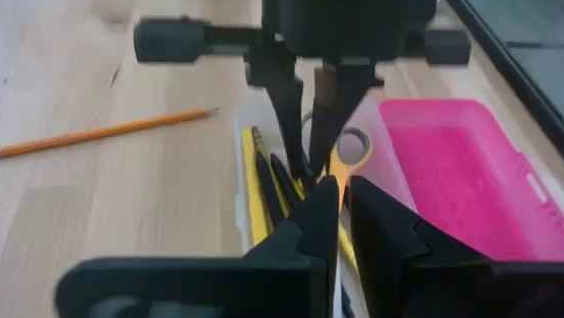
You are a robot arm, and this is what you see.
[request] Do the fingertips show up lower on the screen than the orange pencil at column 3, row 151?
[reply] Yes.
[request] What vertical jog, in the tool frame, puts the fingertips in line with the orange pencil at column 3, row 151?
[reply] You'd move 4.2 cm down.
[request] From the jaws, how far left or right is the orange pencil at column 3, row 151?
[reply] For the orange pencil at column 3, row 151: 25.1 cm left.
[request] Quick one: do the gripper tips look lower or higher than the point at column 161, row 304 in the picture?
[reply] In the picture, the gripper tips appear higher than the point at column 161, row 304.
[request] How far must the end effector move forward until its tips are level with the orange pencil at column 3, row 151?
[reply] Around 13.8 cm forward.
